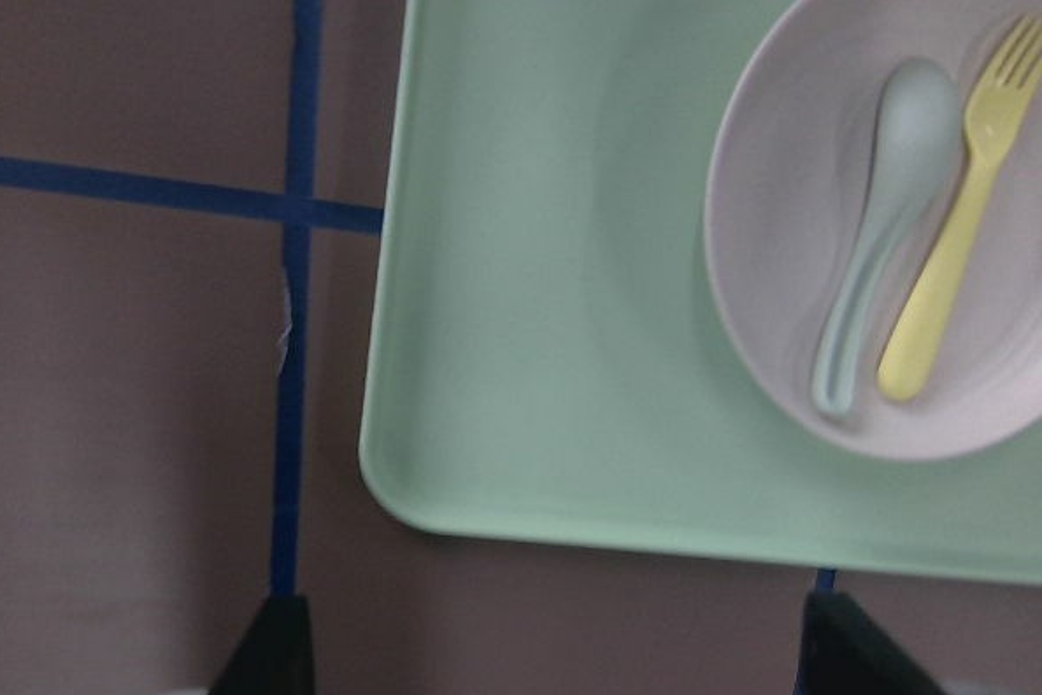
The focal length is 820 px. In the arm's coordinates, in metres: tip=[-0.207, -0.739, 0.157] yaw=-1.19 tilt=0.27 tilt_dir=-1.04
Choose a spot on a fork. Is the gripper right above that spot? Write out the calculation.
Fork: pixel (1000, 95)
Spot straight below the gripper: (430, 459)
Error right in the picture ≈ 0.223 m
Error up in the picture ≈ 0.132 m
Picture right, in the arm's axes = (cos(yaw), sin(yaw)) = (cos(-1.19), sin(-1.19)) = (0.372, -0.928)
Picture up, in the arm's axes = (-sin(yaw), cos(yaw)) = (0.928, 0.372)
Move = error right × picture right + error up × picture up = 0.223 × (0.372, -0.928) + 0.132 × (0.928, 0.372) = (0.205, -0.158) m
Goal = tip + move = (-0.207, -0.739) + (0.205, -0.158) = (-0.002, -0.897) m
Length of the move = √(0.205² + (-0.158)²) = 0.259 m
Lined up (within 0.02 m)? 0.259 ≥ 0.02, so no
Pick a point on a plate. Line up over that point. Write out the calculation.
Plate: pixel (790, 165)
Spot straight below the gripper: (430, 459)
Error right in the picture ≈ 0.137 m
Error up in the picture ≈ 0.105 m
Picture right, in the arm's axes = (cos(yaw), sin(yaw)) = (cos(-1.19), sin(-1.19)) = (0.372, -0.928)
Picture up, in the arm's axes = (-sin(yaw), cos(yaw)) = (0.928, 0.372)
Move = error right × picture right + error up × picture up = 0.137 × (0.372, -0.928) + 0.105 × (0.928, 0.372) = (0.148, -0.088) m
Goal = tip + move = (-0.207, -0.739) + (0.148, -0.088) = (-0.059, -0.827) m
Length of the move = √(0.148² + (-0.088)²) = 0.172 m
Lined up before moving (within 0.02 m)? 0.172 ≥ 0.02, so no
